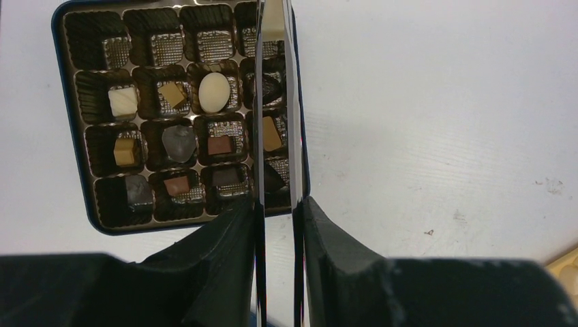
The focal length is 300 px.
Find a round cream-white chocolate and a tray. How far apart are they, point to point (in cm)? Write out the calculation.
Round cream-white chocolate: at (213, 88), depth ≈ 26.2 cm
Tray: at (143, 44), depth ≈ 25.7 cm
Difference across the image ≈ 7.2 cm
Depth difference = 26.2 − 25.7 = 0.5 cm
Straight-line distance = √(difference across the image² + depth difference²) = √(7.2² + 0.5²) = 7.2 cm
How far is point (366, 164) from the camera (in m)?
0.314
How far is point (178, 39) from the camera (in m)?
0.267
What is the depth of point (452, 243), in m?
0.334
